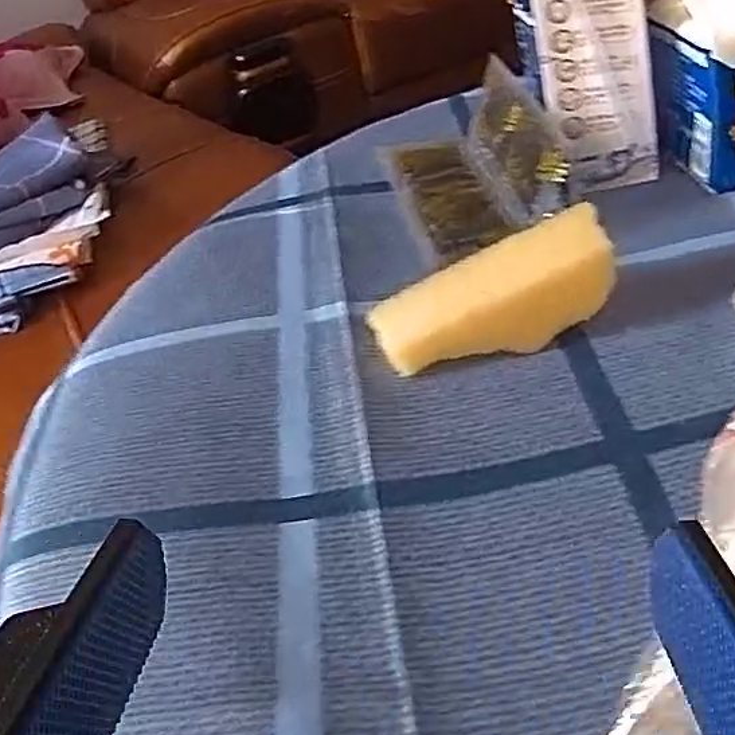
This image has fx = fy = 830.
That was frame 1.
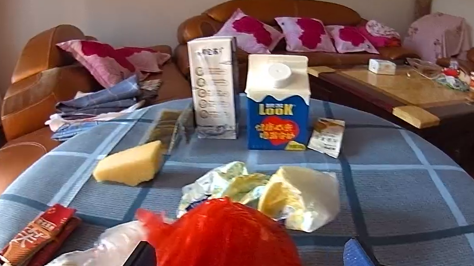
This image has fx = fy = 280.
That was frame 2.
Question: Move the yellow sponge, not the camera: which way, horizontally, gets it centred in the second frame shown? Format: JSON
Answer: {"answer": "right"}

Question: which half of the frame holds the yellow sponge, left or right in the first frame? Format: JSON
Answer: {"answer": "right"}

